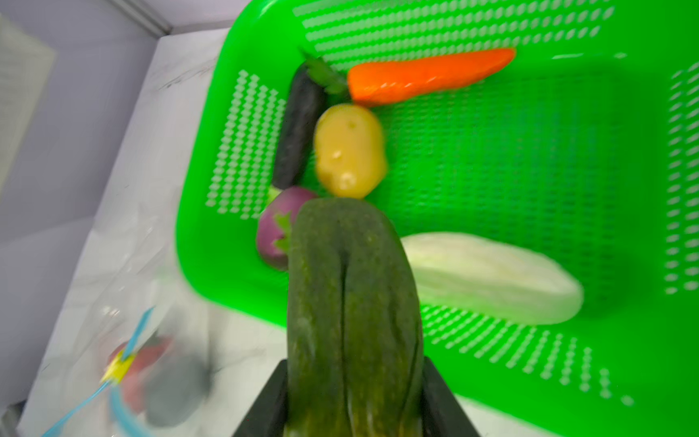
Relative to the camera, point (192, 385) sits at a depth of 32 centimetres.
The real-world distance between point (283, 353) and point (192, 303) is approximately 15 centimetres.
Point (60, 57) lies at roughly 45 centimetres from the camera.
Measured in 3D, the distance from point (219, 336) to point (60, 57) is 52 centimetres.
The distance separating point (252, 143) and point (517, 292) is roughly 26 centimetres.
